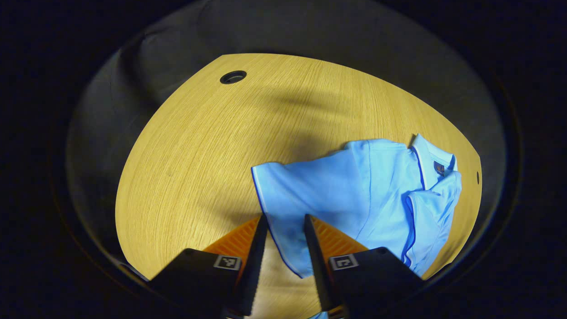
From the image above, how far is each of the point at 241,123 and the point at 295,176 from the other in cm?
11.6

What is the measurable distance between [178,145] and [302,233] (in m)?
0.229

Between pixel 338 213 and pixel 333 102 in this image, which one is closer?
pixel 338 213

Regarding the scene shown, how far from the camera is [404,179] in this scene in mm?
145

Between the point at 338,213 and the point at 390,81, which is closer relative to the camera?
the point at 338,213

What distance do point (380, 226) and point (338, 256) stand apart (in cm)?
11.0

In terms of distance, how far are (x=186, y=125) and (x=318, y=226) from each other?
0.839ft

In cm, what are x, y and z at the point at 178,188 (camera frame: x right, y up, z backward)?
(-15.1, -4.7, -16.5)

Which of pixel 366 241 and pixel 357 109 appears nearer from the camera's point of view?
pixel 366 241

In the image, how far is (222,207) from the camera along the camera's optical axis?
155 millimetres

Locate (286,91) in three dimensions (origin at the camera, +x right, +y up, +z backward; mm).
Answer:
(4, 128, -216)

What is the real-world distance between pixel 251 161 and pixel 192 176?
8.9 centimetres

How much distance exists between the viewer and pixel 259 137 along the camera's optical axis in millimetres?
186

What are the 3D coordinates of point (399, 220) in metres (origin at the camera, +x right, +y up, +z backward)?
(0.152, -0.090, -0.129)

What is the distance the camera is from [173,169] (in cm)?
17.6

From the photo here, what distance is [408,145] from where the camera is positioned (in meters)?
0.169

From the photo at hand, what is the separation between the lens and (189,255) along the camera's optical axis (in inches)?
2.19

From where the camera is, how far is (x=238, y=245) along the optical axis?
0.087m

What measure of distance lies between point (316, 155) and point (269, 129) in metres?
0.073

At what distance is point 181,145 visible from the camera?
191 millimetres

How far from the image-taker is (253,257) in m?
0.075
